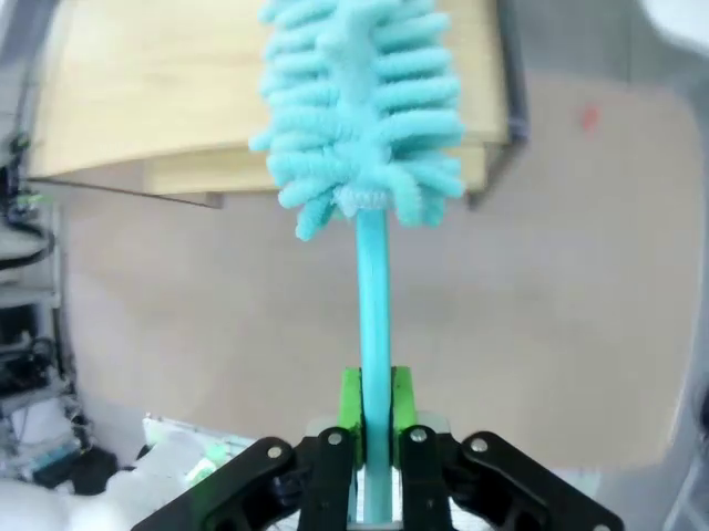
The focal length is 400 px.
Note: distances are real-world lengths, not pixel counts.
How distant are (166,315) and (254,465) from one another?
2.292 ft

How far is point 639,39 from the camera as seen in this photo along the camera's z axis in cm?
41.3

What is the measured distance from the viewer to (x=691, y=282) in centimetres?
42.8

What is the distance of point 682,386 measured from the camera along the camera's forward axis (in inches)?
17.20

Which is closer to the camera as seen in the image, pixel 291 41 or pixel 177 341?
pixel 291 41

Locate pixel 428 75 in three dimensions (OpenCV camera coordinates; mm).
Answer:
(25, -61, 111)

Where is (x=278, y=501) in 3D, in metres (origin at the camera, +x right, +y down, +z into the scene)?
(-0.018, 0.059, 0.094)

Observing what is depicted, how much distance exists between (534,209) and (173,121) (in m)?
0.448

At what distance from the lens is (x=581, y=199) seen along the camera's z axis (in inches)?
18.80

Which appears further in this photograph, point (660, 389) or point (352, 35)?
point (660, 389)

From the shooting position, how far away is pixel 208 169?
47.4 centimetres

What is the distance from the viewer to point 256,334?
655 mm

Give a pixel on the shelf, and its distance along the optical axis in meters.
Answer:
[156,90], 0.280 meters

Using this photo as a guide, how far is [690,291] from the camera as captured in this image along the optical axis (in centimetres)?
43.0

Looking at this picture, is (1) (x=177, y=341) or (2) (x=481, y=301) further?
(1) (x=177, y=341)

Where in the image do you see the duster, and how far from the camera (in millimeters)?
(360, 100), 114 millimeters

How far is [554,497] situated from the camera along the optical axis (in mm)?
76

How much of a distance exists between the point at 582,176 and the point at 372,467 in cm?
51.4

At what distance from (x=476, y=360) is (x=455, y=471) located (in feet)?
1.568
